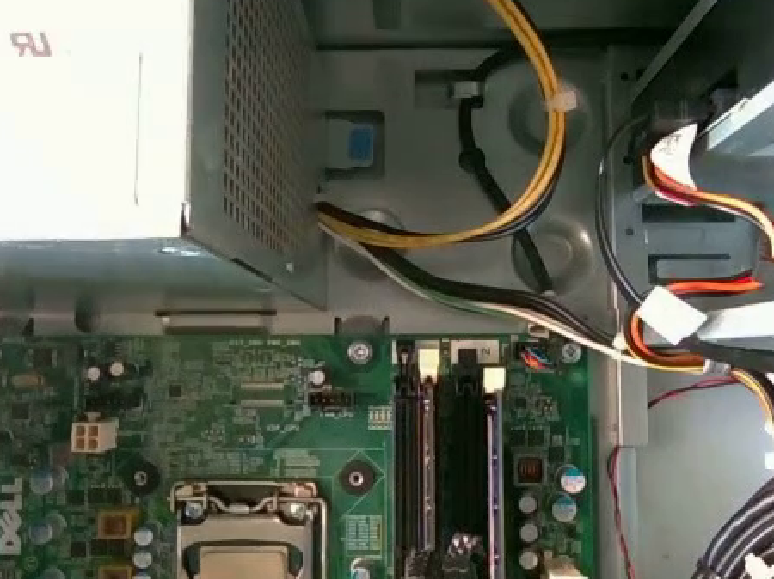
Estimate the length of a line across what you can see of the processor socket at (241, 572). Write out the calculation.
Real span ≈ 5.0 cm
Edge pixels: (178, 575), (324, 570)
Apparent span = √((324 - 178)² + (575 - 570)²) = 146 px
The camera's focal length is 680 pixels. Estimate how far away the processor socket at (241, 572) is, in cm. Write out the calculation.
Depth = focal length × real span / apparent span = 680 × 5.0 / 146 = 23.3 cm
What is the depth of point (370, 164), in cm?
25.5
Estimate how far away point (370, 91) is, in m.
0.258
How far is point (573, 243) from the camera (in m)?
0.251
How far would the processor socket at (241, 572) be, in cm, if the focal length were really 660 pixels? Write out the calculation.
Depth = focal length × real span / apparent span = 660 × 5.0 / 146 = 22.6 cm
